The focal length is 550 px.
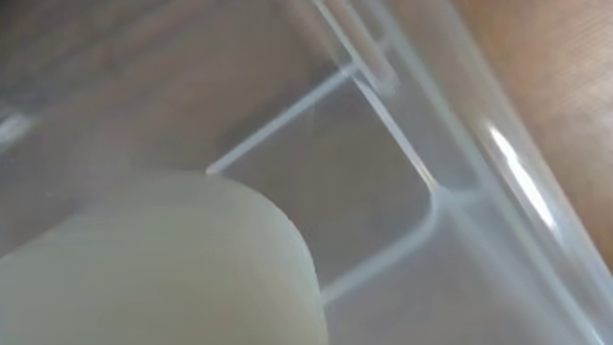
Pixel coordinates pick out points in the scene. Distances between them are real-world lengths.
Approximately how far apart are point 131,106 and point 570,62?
0.17 metres

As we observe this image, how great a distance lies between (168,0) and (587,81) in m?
0.16

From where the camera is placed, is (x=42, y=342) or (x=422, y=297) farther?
(x=422, y=297)

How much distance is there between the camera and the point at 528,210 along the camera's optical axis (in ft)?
0.74

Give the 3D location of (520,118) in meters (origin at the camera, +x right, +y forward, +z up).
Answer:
(0.085, 0.213, 0.022)

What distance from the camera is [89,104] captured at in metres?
0.21

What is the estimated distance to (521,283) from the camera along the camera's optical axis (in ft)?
0.78

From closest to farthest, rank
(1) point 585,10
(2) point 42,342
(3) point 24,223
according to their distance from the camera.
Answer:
(2) point 42,342 → (1) point 585,10 → (3) point 24,223

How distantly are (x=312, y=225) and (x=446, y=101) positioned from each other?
74 millimetres

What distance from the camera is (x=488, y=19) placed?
0.659 feet

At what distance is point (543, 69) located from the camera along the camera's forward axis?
8.13 inches

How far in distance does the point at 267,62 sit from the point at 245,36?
0.01 m

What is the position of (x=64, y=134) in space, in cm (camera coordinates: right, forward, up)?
(-9.3, 21.7, 1.4)

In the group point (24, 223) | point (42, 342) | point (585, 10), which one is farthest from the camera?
point (24, 223)

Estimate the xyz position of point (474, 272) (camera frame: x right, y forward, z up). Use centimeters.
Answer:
(7.5, 23.6, -4.4)

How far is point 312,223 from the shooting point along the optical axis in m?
0.23

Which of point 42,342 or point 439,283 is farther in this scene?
point 439,283

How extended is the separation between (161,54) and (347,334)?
0.472 feet

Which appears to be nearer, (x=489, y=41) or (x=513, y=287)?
(x=489, y=41)

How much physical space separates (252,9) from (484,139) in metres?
0.10

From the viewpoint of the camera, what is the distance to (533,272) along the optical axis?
0.772 ft

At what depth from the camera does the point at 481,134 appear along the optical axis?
215 millimetres

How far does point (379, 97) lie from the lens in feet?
0.69
